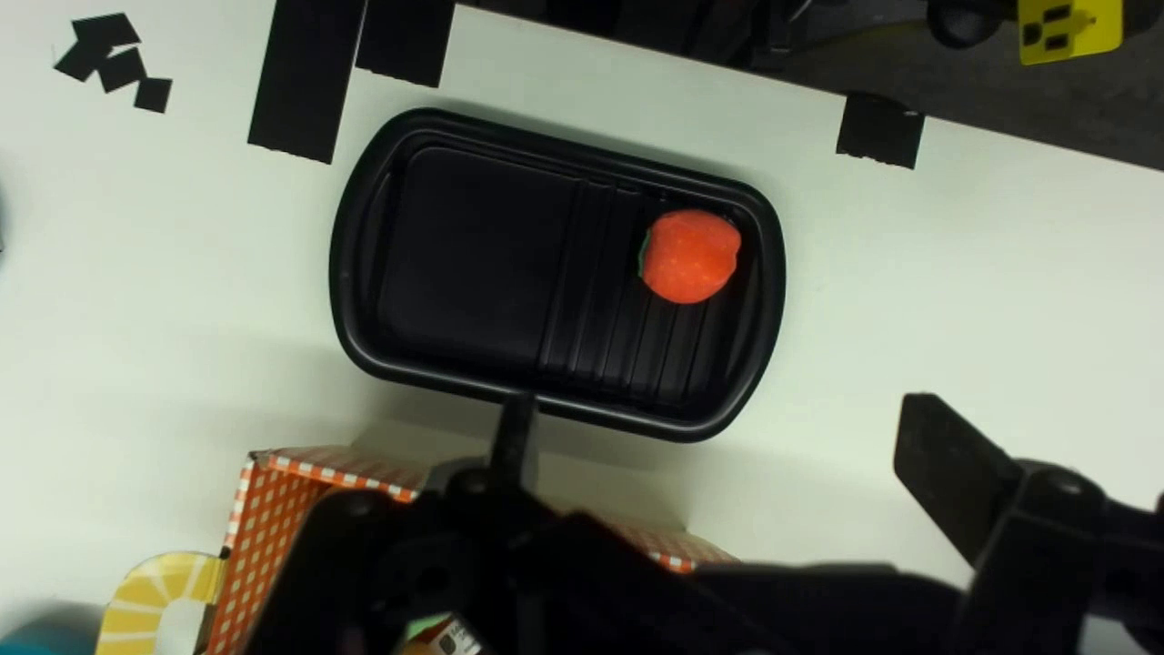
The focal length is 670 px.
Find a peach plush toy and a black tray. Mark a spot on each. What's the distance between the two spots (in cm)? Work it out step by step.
Peach plush toy: at (691, 257), depth: about 35.2 cm
Black tray: at (776, 265), depth: about 38.0 cm
Offset across the image: about 5.3 cm
Depth offset = 38.0 - 35.2 = 2.8 cm
Distance = sqrt(offset across the image^2 + depth offset^2) = sqrt(5.3^2 + 2.8^2) = 6.0 cm
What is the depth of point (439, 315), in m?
0.41
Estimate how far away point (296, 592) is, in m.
0.09
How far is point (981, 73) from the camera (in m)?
1.11
